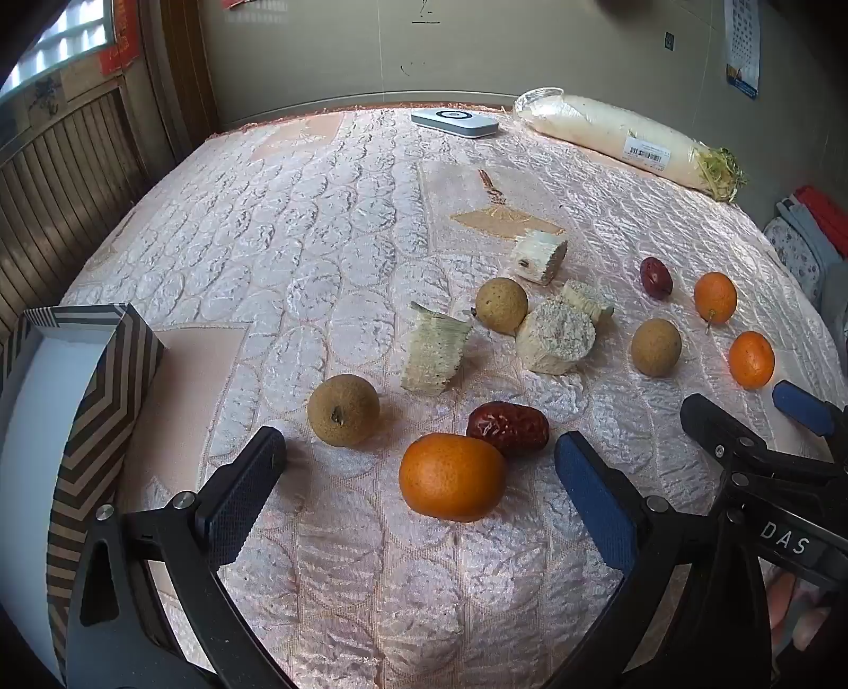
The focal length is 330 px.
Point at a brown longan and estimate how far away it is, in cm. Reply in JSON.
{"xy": [343, 409], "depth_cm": 10.1}
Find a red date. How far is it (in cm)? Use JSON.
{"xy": [508, 427], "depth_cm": 10.2}
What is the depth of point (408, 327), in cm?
14.6
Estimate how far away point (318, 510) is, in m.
0.100
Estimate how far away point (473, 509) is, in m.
0.081
